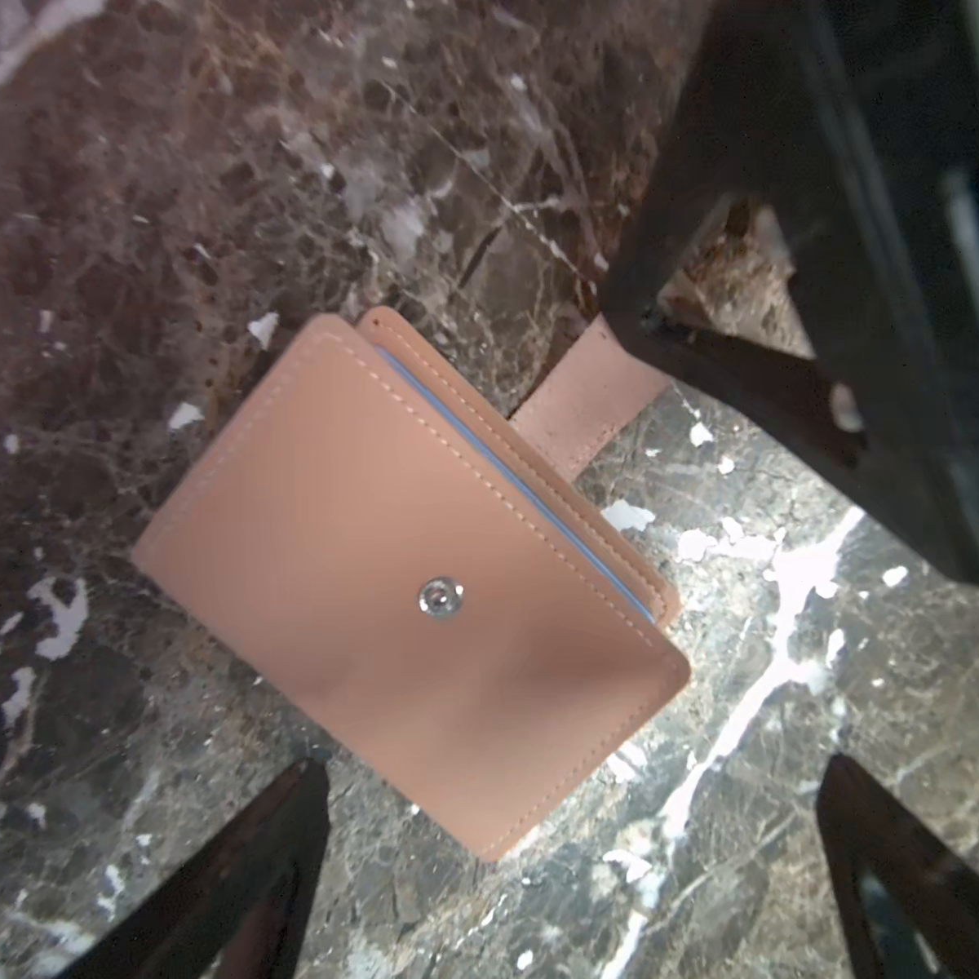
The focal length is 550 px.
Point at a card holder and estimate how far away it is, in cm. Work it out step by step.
Position in the image: (384, 552)
Opposite edges: (237, 412), (607, 755)
Size in pixels = √((607 − 237)² + (755 − 412)²) = 505 px
Real size ≈ 10.4 cm
Depth = focal length × real size ÷ size in pixels = 550 × 10.4 ÷ 505 = 11.3 cm
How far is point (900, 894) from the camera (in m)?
0.073
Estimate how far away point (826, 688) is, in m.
0.153
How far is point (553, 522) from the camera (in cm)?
12.2
